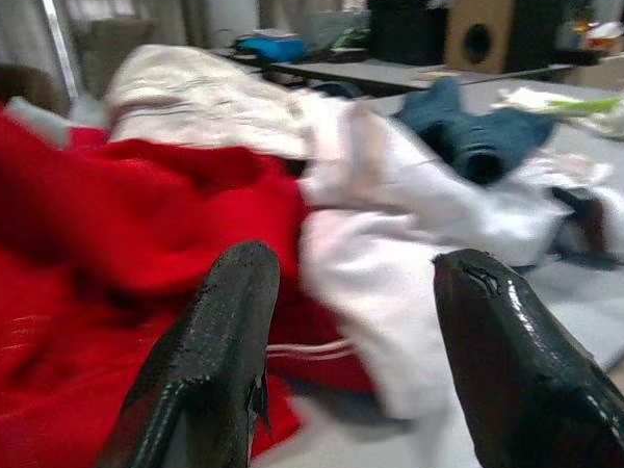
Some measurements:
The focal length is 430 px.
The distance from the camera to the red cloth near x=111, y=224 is 18.7cm.
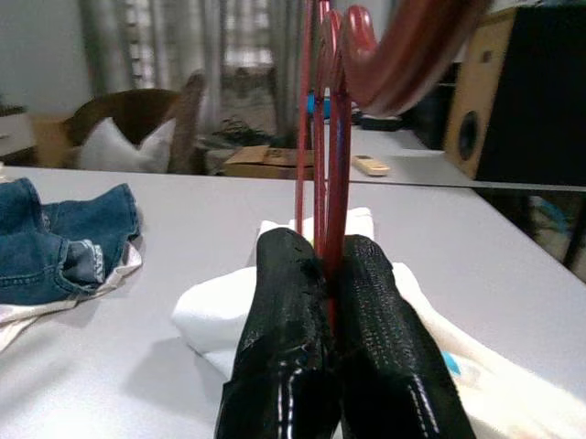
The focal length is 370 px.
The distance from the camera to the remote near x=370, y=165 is 84.0cm.
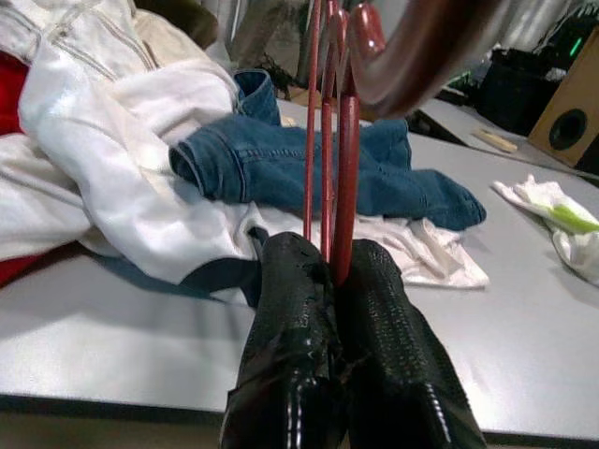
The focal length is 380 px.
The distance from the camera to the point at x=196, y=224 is 25.5cm.
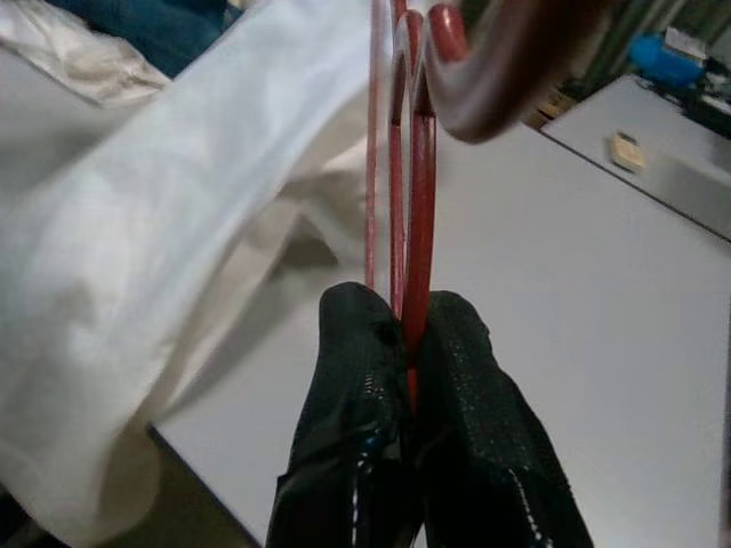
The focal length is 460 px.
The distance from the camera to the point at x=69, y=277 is 24.3cm.
